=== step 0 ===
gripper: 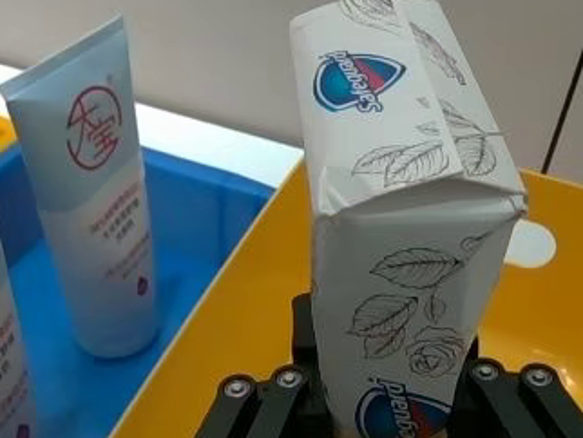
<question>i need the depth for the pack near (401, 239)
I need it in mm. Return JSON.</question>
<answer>{"result_mm": 112}</answer>
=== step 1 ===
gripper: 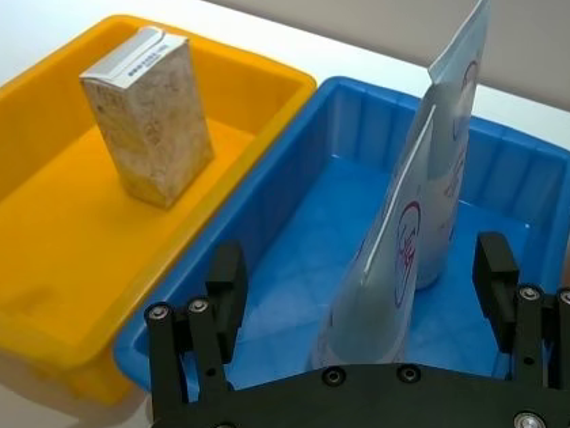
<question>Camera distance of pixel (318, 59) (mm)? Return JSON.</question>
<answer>{"result_mm": 517}</answer>
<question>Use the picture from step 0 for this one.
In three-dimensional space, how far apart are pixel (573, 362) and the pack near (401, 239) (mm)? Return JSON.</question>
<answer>{"result_mm": 326}</answer>
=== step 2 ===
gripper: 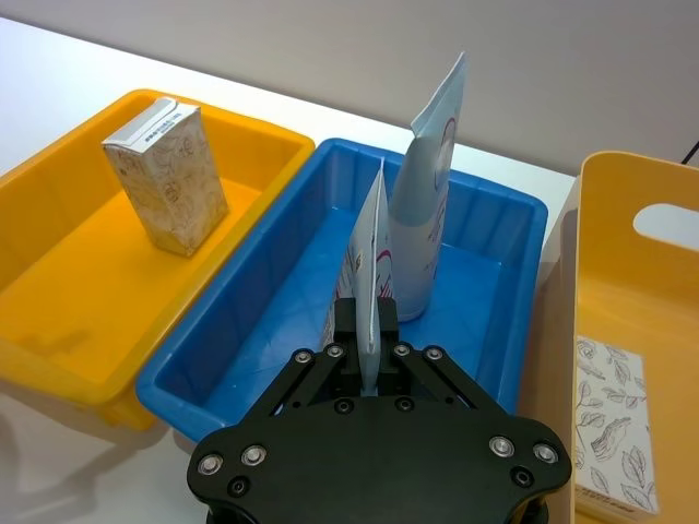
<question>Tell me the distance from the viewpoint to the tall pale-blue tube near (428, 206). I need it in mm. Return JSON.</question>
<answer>{"result_mm": 217}</answer>
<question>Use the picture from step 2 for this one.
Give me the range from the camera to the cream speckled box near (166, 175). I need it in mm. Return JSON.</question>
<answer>{"result_mm": 283}</answer>
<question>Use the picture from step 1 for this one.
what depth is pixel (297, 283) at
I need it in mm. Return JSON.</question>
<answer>{"result_mm": 343}</answer>
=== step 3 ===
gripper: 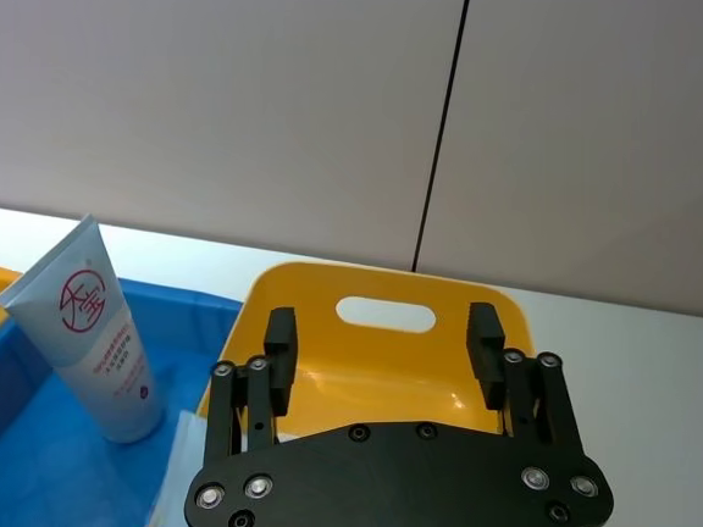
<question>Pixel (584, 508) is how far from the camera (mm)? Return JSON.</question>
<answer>{"result_mm": 97}</answer>
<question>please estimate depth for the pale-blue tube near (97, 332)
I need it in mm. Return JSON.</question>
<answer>{"result_mm": 294}</answer>
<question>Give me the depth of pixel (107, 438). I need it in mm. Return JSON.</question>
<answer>{"result_mm": 366}</answer>
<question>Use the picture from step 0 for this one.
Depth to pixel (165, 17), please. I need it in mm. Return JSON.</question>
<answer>{"result_mm": 577}</answer>
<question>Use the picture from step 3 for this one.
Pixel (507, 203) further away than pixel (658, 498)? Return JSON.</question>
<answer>{"result": true}</answer>
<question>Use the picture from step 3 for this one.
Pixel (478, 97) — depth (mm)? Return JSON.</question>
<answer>{"result_mm": 419}</answer>
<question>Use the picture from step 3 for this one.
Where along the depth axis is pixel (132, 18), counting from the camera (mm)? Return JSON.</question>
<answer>{"result_mm": 417}</answer>
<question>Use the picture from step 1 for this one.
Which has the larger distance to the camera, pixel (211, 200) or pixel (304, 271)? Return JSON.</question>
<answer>{"result": "pixel (304, 271)"}</answer>
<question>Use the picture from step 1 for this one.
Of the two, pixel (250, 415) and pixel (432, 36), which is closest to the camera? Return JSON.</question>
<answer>{"result": "pixel (250, 415)"}</answer>
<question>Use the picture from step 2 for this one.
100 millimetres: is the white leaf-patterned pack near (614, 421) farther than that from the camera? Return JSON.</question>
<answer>{"result": true}</answer>
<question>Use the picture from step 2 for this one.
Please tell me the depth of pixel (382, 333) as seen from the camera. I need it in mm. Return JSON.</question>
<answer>{"result_mm": 155}</answer>
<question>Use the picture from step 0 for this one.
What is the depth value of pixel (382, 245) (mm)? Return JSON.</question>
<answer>{"result_mm": 114}</answer>
